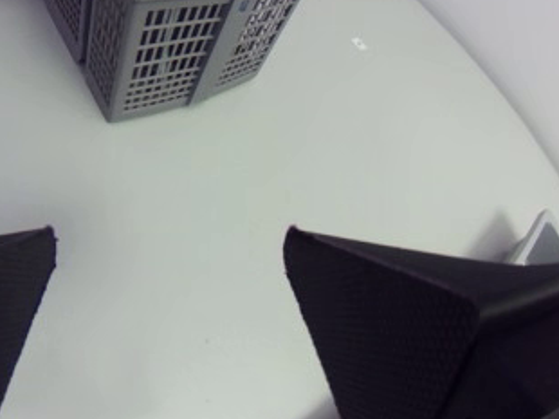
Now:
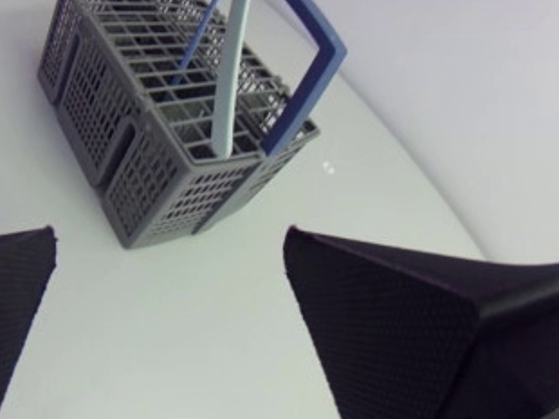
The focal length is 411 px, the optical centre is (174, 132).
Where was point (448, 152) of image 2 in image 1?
[498, 34]
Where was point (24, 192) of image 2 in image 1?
[5, 76]
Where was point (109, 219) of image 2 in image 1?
[93, 94]
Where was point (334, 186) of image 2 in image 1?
[367, 62]
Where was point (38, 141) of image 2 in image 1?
[24, 29]
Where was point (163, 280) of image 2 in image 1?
[152, 154]
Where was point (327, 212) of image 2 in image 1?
[358, 87]
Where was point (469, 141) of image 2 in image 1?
[519, 21]
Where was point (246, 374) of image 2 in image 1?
[251, 263]
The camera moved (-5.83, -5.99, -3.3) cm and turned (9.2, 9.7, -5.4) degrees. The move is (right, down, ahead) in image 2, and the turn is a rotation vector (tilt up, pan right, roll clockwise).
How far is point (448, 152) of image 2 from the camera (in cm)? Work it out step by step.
In image 1: (498, 34)
Lens distortion: too large to triangulate
Depth by eye ≈ 62.2 cm
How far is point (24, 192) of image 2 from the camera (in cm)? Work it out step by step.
In image 1: (5, 76)
Lens distortion: too large to triangulate
Depth by eye ≈ 31.2 cm
